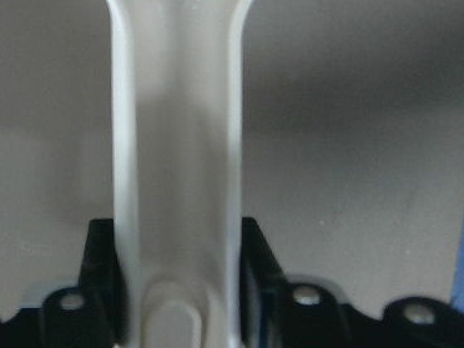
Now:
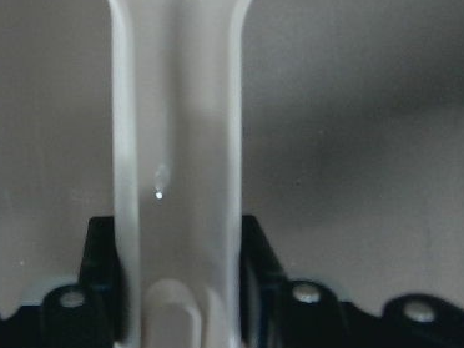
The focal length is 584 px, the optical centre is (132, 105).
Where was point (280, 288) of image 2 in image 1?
on the gripper
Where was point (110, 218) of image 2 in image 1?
on the gripper
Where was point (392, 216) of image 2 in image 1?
hidden
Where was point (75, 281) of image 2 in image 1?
on the gripper
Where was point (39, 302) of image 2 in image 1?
on the gripper
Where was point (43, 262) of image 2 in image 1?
out of view
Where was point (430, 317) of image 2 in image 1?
on the gripper
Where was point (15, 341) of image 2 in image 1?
on the gripper
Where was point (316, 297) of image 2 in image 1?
on the gripper
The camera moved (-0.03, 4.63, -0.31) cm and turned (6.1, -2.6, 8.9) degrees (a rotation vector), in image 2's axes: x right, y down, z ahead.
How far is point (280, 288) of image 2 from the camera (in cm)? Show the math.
Match in image 1: it moves with the camera, so can't triangulate
Depth by eye ~ 11.4 cm
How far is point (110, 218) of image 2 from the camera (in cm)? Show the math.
Match in image 1: it moves with the camera, so can't triangulate
Depth by eye ~ 15.0 cm
